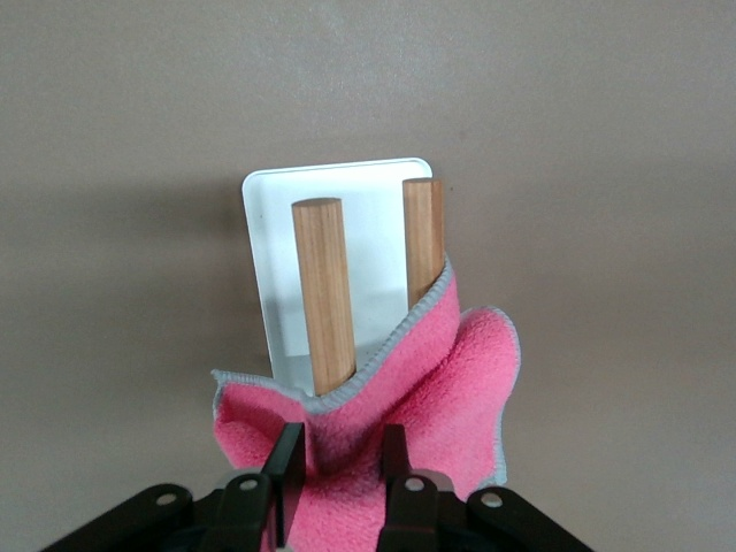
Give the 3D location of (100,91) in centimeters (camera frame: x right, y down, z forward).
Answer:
(-13.4, -9.4, 21.9)

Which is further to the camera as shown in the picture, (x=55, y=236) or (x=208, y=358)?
(x=208, y=358)

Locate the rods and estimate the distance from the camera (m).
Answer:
[323, 288], 0.131 m

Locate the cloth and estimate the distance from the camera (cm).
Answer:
(447,381), 17.1 cm

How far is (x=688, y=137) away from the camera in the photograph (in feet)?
0.92

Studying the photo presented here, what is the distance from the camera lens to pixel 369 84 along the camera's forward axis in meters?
0.24

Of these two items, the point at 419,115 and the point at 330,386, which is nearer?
the point at 330,386

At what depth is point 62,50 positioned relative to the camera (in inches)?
8.30

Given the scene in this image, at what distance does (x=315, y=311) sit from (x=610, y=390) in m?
0.29

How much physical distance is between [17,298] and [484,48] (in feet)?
0.95

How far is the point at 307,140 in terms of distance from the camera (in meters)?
0.24

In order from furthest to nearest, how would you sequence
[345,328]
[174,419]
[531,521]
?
[174,419]
[345,328]
[531,521]

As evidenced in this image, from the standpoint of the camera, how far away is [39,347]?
25.4 cm

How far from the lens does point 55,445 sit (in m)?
0.27

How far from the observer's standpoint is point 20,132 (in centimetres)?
21.9

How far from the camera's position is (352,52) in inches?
9.15

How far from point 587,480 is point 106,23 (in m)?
0.44

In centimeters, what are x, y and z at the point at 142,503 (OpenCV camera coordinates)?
(-5.6, 5.4, 10.7)

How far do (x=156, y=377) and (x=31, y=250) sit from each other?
0.10 metres
